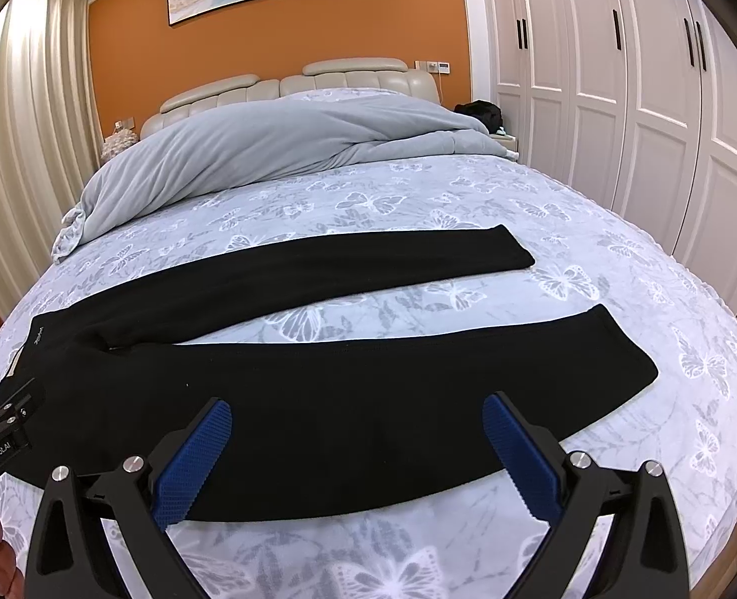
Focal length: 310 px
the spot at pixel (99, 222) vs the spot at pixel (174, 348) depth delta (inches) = 15.8
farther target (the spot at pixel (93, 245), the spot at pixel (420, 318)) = spot at pixel (93, 245)
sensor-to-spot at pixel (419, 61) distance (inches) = 63.5
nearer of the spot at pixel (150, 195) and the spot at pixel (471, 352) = spot at pixel (471, 352)
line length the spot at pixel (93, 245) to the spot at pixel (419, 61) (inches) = 83.2
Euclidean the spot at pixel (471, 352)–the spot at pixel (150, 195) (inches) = 37.9
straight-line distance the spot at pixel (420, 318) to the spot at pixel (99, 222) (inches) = 40.4
